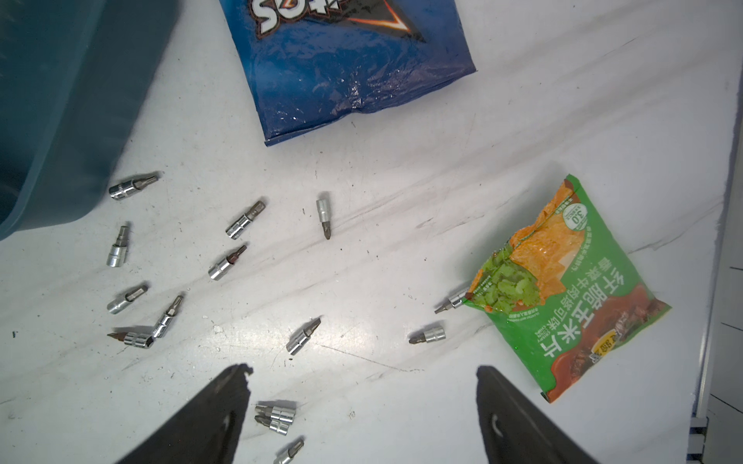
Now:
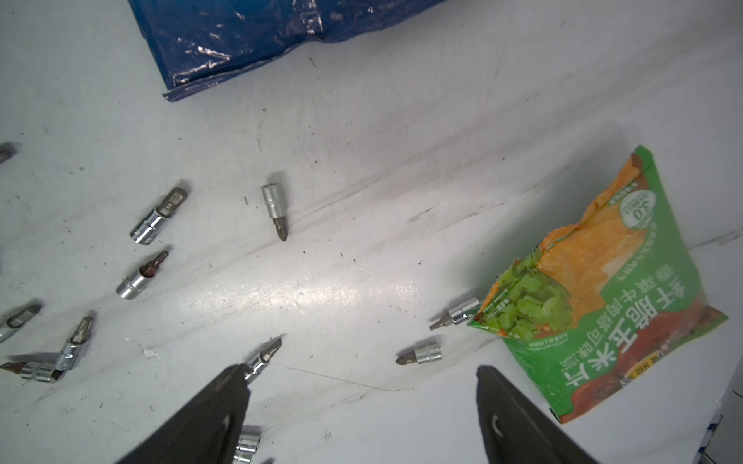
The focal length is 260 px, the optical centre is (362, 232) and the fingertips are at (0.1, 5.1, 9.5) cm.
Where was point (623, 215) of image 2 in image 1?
[565, 220]
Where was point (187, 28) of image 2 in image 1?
[283, 105]
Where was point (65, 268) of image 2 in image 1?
[172, 258]
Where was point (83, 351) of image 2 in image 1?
[171, 324]
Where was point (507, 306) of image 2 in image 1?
[490, 287]
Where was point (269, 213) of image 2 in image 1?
[319, 218]
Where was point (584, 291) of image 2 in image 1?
[548, 278]
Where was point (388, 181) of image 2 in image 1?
[401, 199]
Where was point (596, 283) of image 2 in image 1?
[556, 272]
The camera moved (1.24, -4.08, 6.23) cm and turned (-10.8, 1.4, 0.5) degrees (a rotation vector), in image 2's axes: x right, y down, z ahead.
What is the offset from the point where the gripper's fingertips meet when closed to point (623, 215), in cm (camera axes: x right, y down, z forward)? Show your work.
Same point in image 1: (565, 220)
Lens distortion: small
Without the rotation = (565, 220) rotated by (10.8, -1.4, -0.5) degrees = (560, 169)
Disparity in x = 560 - 623 = -63 px
Pixels from centre = 560 - 362 = 198 px
Depth = (focal length * move right - pixels from centre * move ahead) / disparity = (260 * 1.24 - 198 * 6.23) / (-63) = (322.4 - 1233.54) / (-63) = -911.14 / (-63) = 14.5 cm
Right of the camera = (x - centre x) * depth / focal length = (623 - 362) * 14.5 / 260 = 14.6 cm
Down from the camera = (y - centre y) * depth / focal length = (215 - 232) * 14.5 / 260 = -0.9 cm
Offset = (right, down, depth) - fingertips = (14.6, -0.9, 14.5) - (0.1, 5.1, 9.5) = (14.5, -6.0, 5.0) cm
Would the fingertips close on that exact spot? no
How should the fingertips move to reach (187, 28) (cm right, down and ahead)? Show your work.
Same point in image 1: (283, 105)
Lens distortion: small
Without the rotation = (283, 105) rotated by (10.8, -1.4, -0.5) degrees = (264, 37)
Disparity in x = 264 - 187 = 77 px
Pixels from centre = 264 - 362 = -98 px
Depth = (focal length * move right - pixels from centre * move ahead) / disparity = (260 * 1.24 - (-98) * 6.23) / 77 = (322.4 - (-610.54)) / 77 = 932.94 / 77 = 12.1 cm
Right of the camera ~ -8.2 cm
Down from the camera ~ -8.9 cm
Offset = (right, down, depth) - fingertips = (-8.2, -8.9, 12.1) - (0.1, 5.1, 9.5) = (-8.3, -14.0, 2.6) cm
Would the fingertips close on that exact spot? no
